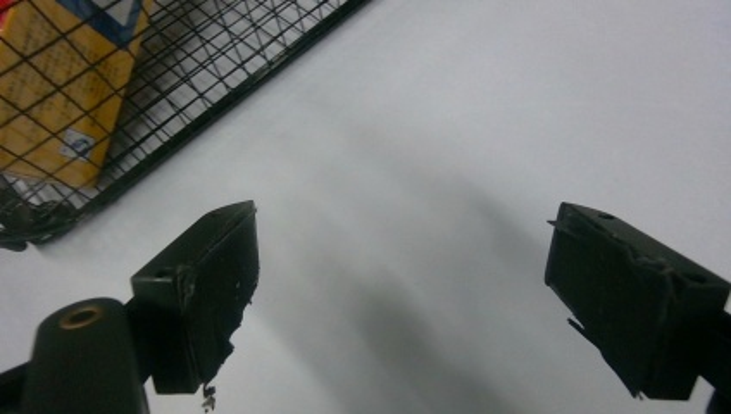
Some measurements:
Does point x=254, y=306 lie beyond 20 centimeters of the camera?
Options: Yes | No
No
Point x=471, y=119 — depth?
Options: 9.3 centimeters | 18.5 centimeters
18.5 centimeters
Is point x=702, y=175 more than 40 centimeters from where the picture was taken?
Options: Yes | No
No
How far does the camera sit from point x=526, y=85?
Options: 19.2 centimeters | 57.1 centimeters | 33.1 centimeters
19.2 centimeters
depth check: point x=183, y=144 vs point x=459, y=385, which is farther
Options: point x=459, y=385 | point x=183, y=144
point x=183, y=144
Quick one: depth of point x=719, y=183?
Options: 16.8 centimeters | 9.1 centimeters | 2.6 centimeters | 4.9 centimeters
16.8 centimeters
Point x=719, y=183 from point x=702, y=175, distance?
0.7 centimeters.
